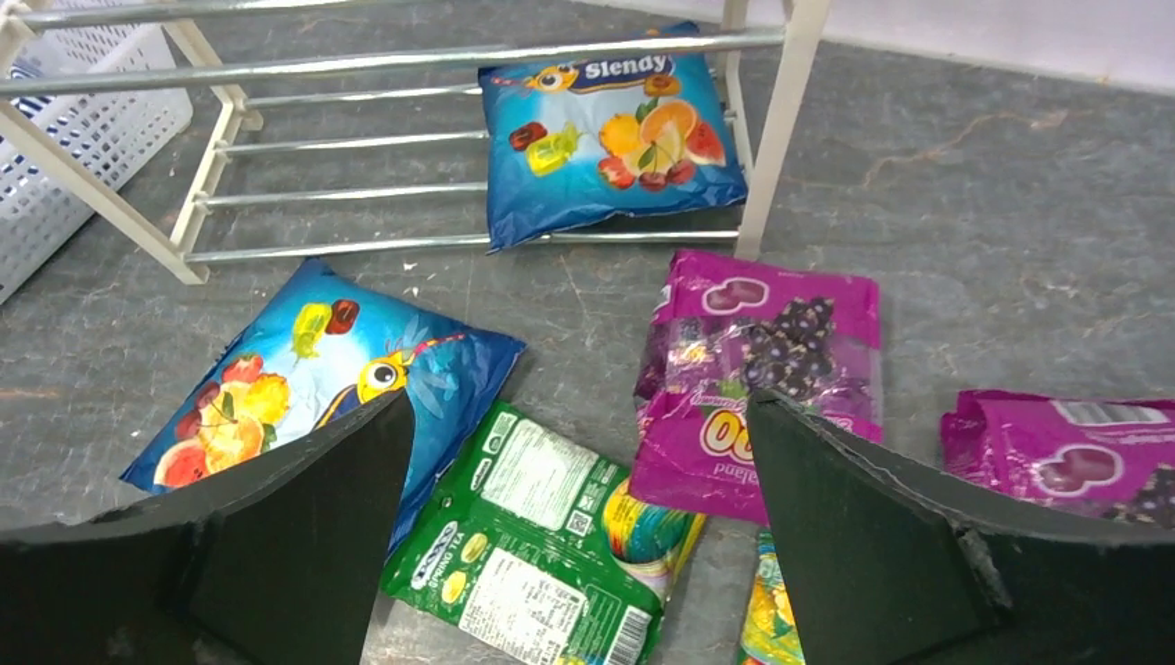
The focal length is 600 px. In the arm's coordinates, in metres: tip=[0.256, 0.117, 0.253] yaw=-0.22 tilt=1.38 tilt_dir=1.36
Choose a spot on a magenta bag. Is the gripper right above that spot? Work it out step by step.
Magenta bag: pixel (755, 376)
Where the gripper would land: (612, 545)
Offset right in the picture ≈ 0.088 m
Offset up in the picture ≈ 0.089 m
Picture right, in the arm's axes = (cos(yaw), sin(yaw)) = (cos(-0.22), sin(-0.22)) = (0.976, -0.218)
Picture up, in the arm's axes = (-sin(yaw), cos(yaw)) = (0.218, 0.976)
Move = offset right * picture right + offset up * picture up = 0.088 * (0.976, -0.218) + 0.089 * (0.218, 0.976) = (0.105, 0.068) m
Target = tip + move = (0.256, 0.117) + (0.105, 0.068) = (0.361, 0.185) m
Length of the move = sqrt(0.105^2 + 0.068^2) = 0.125 m
Lined up (within 0.02 m)? 0.125 >= 0.02, so no
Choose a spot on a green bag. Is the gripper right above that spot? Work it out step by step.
Green bag: pixel (554, 532)
Where the gripper would land: (612, 545)
Offset right in the picture ≈ -0.033 m
Offset up in the picture ≈ 0.009 m
Picture right, in the arm's axes = (cos(yaw), sin(yaw)) = (cos(-0.22), sin(-0.22)) = (0.976, -0.218)
Picture up, in the arm's axes = (-sin(yaw), cos(yaw)) = (0.218, 0.976)
Move = offset right * picture right + offset up * picture up = -0.033 * (0.976, -0.218) + 0.009 * (0.218, 0.976) = (-0.030, 0.016) m
Target = tip + move = (0.256, 0.117) + (-0.030, 0.016) = (0.226, 0.133) m
Length of the move = sqrt((-0.030)^2 + 0.016^2) = 0.034 m
Lined up (within 0.02 m)? 0.034 >= 0.02, so no
